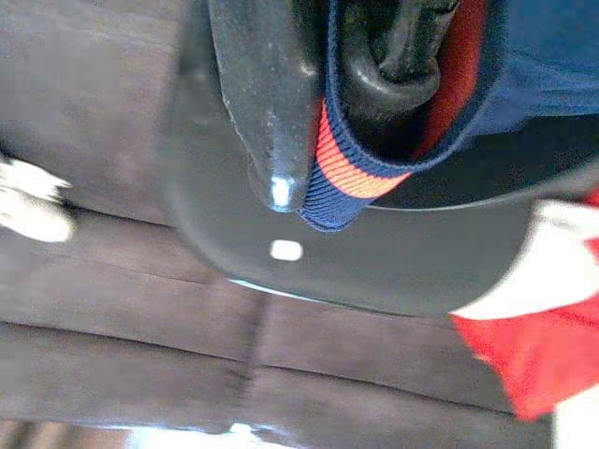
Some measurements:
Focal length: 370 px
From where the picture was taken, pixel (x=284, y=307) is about 94.7 cm away.
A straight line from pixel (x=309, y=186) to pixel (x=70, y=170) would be 85.2 cm long.
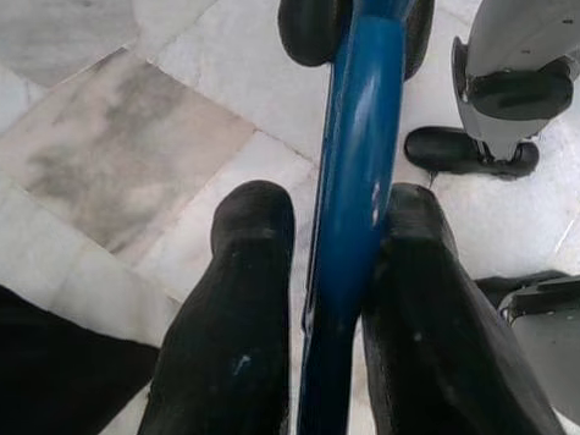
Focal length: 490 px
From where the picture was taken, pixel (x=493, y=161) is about 66.7 cm away.
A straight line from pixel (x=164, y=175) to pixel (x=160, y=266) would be 14.7 cm long.
